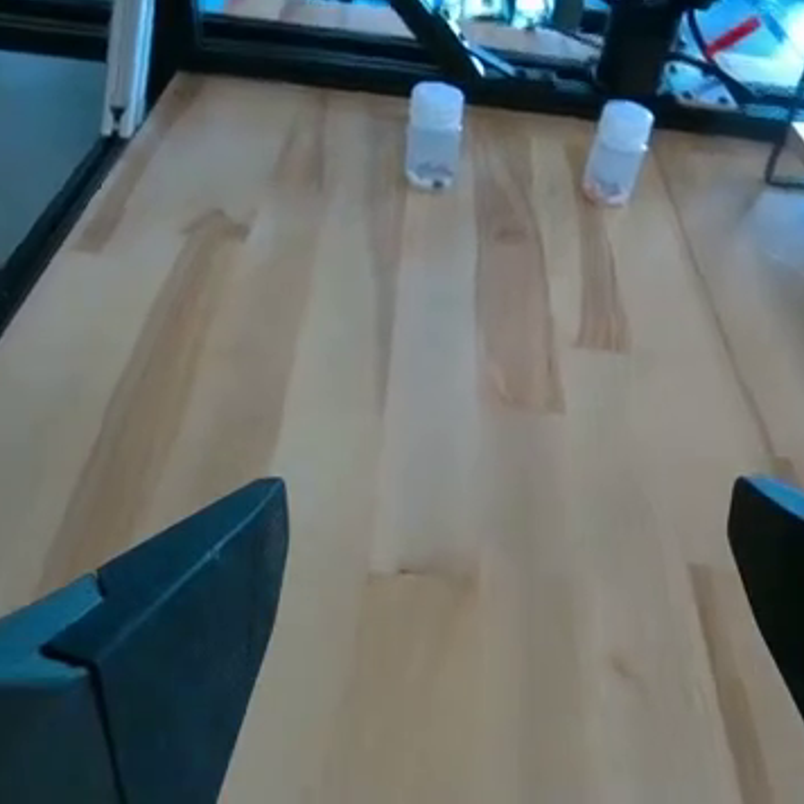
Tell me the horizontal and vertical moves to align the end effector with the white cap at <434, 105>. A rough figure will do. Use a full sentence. Lining up the fingers on the white cap at <434, 105> means moving them 3 cm to the left and 7 cm up.
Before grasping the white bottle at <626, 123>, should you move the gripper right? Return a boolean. true
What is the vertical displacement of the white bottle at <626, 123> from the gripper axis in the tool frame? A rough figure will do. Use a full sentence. Seen from the wrist camera, the white bottle at <626, 123> sits off the gripper axis vertically, at 5 cm up.
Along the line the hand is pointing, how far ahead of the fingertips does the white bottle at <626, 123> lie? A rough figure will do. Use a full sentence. In the gripper's forward direction, the gap from the tips to the white bottle at <626, 123> measures 41 cm.
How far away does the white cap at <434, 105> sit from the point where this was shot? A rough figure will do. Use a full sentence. The distance between the lens and the white cap at <434, 105> is 45 cm.
